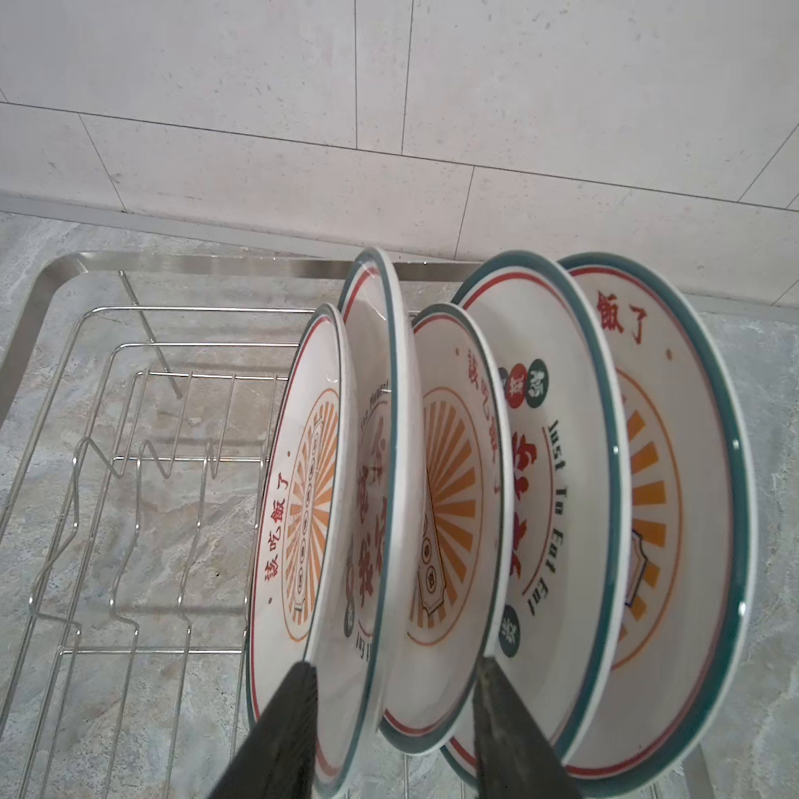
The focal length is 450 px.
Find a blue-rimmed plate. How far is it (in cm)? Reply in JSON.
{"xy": [529, 309], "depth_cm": 17.5}
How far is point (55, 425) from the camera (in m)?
0.334
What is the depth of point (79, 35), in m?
0.327
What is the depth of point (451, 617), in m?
0.171
